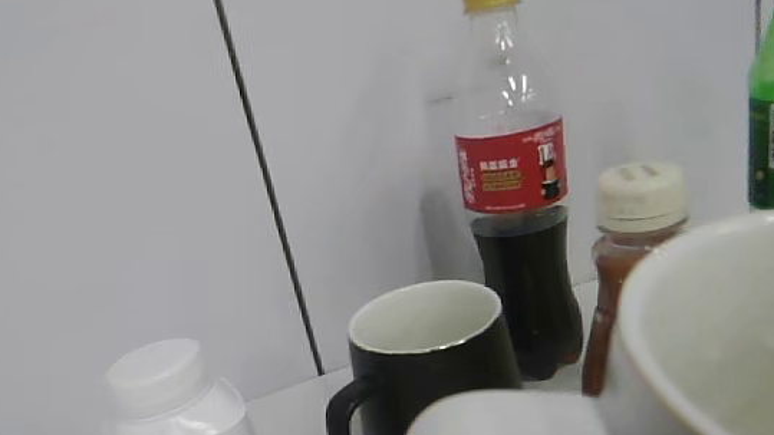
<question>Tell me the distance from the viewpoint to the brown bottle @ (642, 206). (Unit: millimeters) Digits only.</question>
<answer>250</answer>
